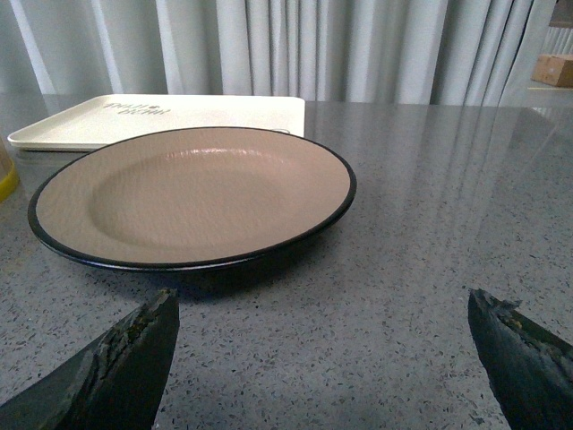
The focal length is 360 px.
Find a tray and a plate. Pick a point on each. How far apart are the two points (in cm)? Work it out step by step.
Tray: pixel (161, 116), depth: about 57.7 cm
Plate: pixel (193, 193), depth: about 30.6 cm
Gap in the image plane: about 19.0 cm
Depth gap = 57.7 - 30.6 = 27.1 cm
Total distance = sqrt(gap in the image plane^2 + depth gap^2) = sqrt(19.0^2 + 27.1^2) = 33.1 cm
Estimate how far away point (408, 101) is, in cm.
68.8
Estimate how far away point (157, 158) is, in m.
0.33
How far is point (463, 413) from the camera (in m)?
0.16
